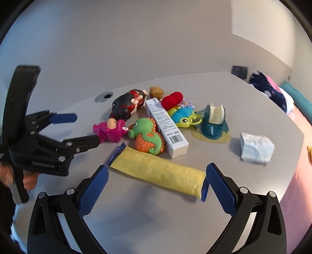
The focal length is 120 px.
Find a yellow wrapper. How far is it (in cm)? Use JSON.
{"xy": [160, 172], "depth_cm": 15.0}
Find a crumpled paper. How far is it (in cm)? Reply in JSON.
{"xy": [255, 149], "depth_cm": 15.4}
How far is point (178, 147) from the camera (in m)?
0.17
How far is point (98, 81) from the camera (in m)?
0.33
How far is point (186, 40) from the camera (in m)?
0.33
